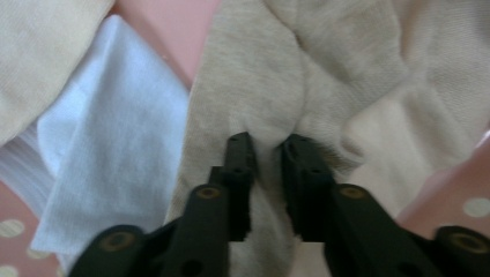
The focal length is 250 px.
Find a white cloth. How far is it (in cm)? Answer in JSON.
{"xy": [116, 121], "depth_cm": 9.7}
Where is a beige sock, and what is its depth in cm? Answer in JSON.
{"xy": [323, 69], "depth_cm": 9.9}
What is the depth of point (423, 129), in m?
0.104
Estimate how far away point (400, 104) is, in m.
0.104
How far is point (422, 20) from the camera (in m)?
0.090
